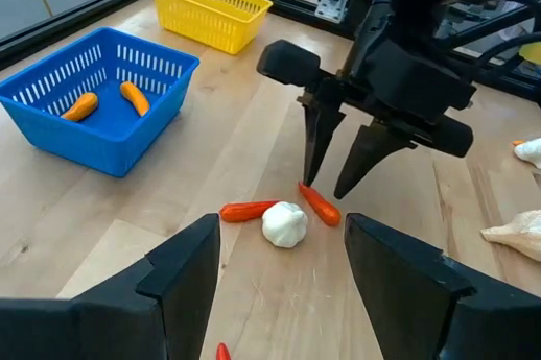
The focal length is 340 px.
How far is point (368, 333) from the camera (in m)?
0.24
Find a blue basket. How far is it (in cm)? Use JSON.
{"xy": [111, 57], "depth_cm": 36.3}
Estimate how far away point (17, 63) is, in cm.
36.8
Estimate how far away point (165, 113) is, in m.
0.32
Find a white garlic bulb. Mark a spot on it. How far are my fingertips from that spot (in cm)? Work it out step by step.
Where the fingertips would meet: at (283, 235), depth ≈ 11.0 cm
White garlic bulb: at (532, 151), depth ≈ 44.7 cm
Forward = object depth - fingertip depth = 44.7 - 11.0 = 33.7 cm
Right of the fingertips ≈ 36.4 cm
Down from the fingertips ≈ -5.1 cm
Straight-line distance = √(forward² + right² + down²) = √(33.7² + 36.4² + (-5.1)²) = 49.9 cm
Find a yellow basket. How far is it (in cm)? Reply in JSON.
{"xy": [213, 14], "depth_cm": 45.1}
